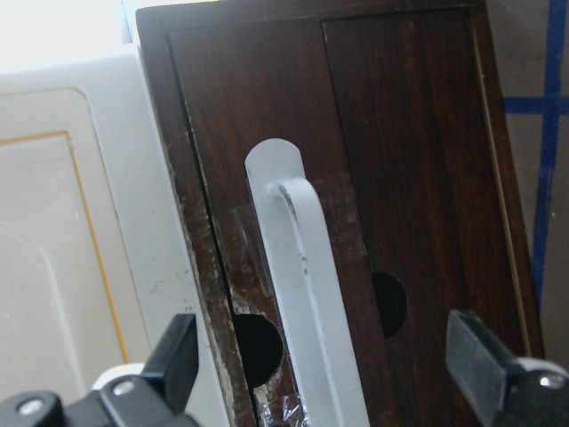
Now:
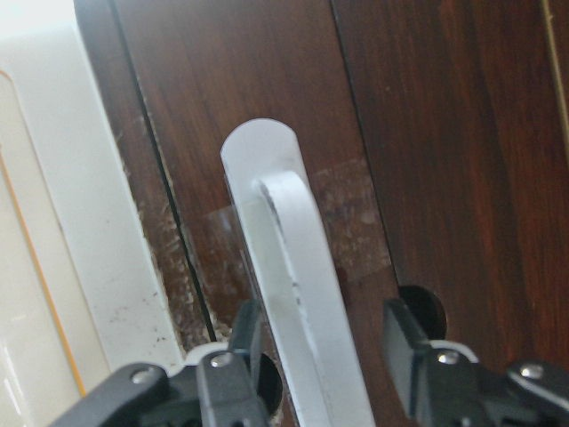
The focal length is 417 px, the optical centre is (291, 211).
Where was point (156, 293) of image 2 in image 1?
[186, 270]
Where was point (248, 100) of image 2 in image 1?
[266, 124]
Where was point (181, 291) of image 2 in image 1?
[209, 268]
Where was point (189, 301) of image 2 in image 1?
[215, 276]
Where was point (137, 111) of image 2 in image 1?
[183, 127]
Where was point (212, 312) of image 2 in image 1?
[231, 286]
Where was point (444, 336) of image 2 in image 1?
[405, 313]
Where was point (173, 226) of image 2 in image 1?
[206, 217]
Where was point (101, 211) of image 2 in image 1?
[148, 203]
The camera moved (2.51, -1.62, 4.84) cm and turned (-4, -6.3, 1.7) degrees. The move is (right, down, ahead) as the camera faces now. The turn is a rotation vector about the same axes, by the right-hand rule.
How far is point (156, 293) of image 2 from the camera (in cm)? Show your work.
Same point in image 1: (186, 270)
Lens distortion: small
Without the rotation = (186, 270) rotated by (4, 6.3, -1.7) degrees = (236, 242)
Shift in x = 236 - 156 = 80 px
Pixels from centre = 236 - 291 = -55 px
Depth = (focal length · move right - pixels from centre · move ahead) / shift = (417 · 2.51 - (-55) · 4.84) / 80 = (1046.67 - (-266.2)) / 80 = 1312.87 / 80 = 16.4 cm
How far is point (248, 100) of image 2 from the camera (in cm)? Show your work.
Same point in image 1: (266, 124)
Lens distortion: small
Without the rotation = (266, 124) rotated by (4, 6.3, -1.7) degrees = (309, 93)
Shift in x = 309 - 248 = 61 px
Pixels from centre = 309 - 291 = 18 px
Depth = (focal length · move right - pixels from centre · move ahead) / shift = (417 · 2.51 - 18 · 4.84) / 61 = (1046.67 - 87.12) / 61 = 959.55 / 61 = 15.7 cm
